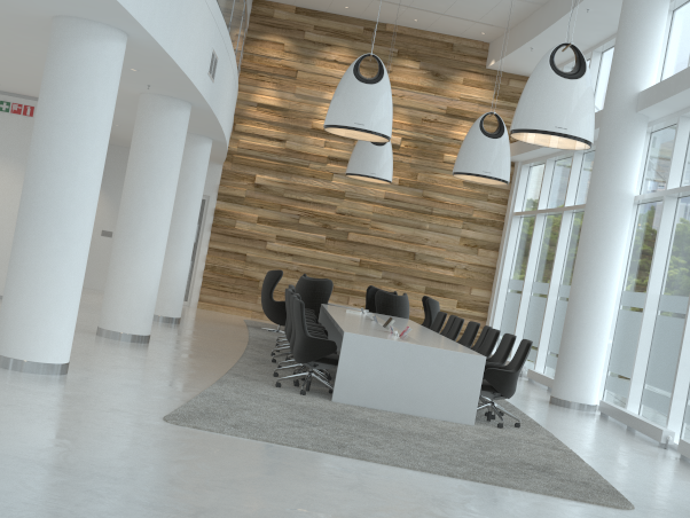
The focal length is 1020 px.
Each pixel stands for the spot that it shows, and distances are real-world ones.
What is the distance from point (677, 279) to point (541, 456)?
490cm

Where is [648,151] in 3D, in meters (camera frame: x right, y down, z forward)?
(4.55, -1.61, 15.22)

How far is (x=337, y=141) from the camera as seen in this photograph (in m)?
21.7

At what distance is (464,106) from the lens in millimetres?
21795

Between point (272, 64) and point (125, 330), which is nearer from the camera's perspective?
point (125, 330)

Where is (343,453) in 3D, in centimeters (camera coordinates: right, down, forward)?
(-1, 146, 759)

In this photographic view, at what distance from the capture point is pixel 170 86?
11.9m

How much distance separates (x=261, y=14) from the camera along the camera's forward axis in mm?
21737

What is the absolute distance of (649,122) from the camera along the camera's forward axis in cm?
1487

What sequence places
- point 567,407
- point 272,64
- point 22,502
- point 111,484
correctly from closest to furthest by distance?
point 22,502 → point 111,484 → point 567,407 → point 272,64

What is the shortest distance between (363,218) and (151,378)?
40.3ft

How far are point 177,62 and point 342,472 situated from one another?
505cm

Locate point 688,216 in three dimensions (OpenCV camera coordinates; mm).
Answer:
(4448, -556, 13139)

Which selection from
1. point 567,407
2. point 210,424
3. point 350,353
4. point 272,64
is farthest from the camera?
point 272,64

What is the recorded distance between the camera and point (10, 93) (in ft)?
50.8

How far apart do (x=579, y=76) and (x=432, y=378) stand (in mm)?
3459

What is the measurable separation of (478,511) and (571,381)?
325 inches

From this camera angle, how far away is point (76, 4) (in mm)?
8293

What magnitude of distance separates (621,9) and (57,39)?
8.89 m

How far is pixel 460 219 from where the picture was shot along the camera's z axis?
21.8 m

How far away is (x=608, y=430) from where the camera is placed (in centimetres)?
1245

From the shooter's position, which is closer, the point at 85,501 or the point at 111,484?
the point at 85,501

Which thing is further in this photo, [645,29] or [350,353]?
[645,29]
